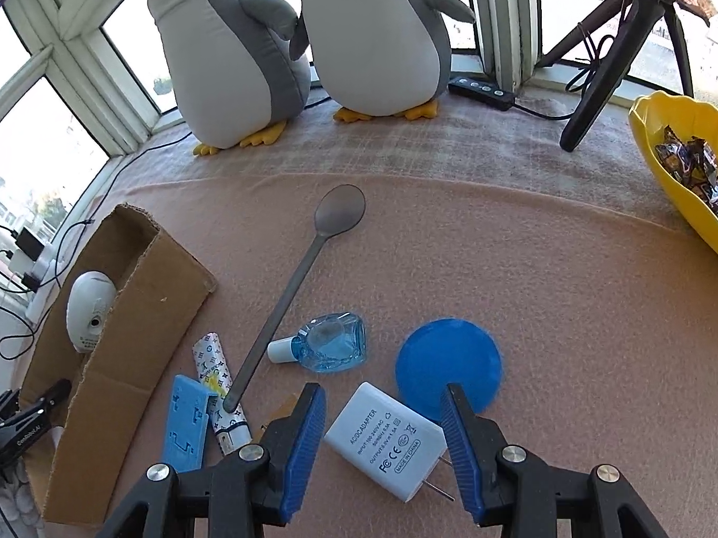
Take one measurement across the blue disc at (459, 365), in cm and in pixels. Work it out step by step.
Real span ≈ 4.9 cm
Endpoints: (396, 381), (500, 356)
Apparent span = √((500 - 396)² + (381 - 356)²) = 107 px
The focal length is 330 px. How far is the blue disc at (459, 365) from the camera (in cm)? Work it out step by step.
Depth = focal length × real span / apparent span = 330 × 4.9 / 107 = 15.1 cm
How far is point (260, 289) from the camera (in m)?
0.208
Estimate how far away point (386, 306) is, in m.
0.180
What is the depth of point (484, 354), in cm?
14.2
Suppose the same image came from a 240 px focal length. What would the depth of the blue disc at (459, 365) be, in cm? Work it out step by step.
Depth = focal length × real span / apparent span = 240 × 4.9 / 107 = 11.0 cm
